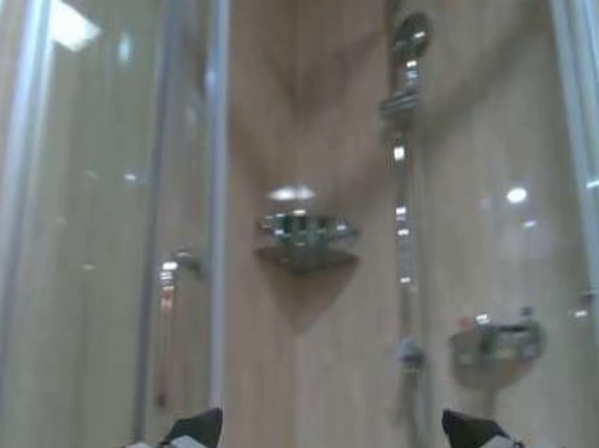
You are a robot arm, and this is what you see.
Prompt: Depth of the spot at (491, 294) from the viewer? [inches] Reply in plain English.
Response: Somewhere near 41.5 inches.

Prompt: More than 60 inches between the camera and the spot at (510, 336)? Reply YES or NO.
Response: NO

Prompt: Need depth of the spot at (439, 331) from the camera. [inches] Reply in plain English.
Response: It's 43.2 inches away.

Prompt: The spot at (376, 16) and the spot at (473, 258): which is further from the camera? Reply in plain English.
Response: Probably the spot at (376, 16).

